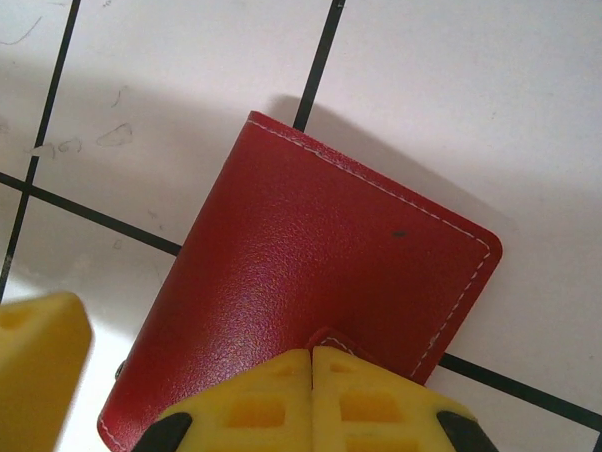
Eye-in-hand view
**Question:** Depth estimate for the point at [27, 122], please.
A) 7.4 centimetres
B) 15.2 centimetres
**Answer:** B

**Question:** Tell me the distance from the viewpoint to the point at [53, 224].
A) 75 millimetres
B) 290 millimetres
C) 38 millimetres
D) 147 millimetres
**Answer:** D

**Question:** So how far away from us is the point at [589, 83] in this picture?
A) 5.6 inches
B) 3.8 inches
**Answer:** B

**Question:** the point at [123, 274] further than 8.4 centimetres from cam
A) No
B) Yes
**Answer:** B

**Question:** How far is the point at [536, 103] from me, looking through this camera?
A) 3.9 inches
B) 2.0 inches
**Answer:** A

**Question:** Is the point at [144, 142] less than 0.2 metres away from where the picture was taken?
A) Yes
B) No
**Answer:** A

